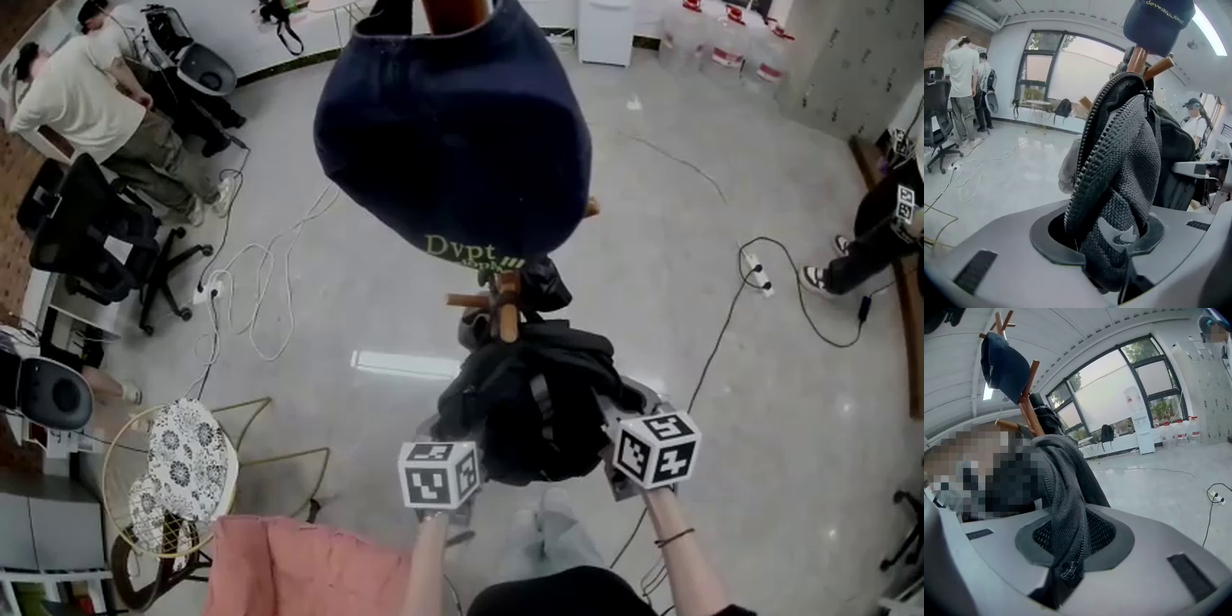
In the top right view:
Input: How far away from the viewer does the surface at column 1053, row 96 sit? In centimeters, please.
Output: 206.3 centimeters.
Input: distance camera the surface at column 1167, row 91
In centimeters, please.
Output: 123.4 centimeters.
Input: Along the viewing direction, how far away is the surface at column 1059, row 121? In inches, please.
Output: 84.7 inches.
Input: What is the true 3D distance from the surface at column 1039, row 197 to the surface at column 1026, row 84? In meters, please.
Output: 2.631 meters.
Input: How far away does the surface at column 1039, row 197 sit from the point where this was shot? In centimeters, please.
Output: 80.6 centimeters.
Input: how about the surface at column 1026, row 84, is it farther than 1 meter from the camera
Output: Yes.
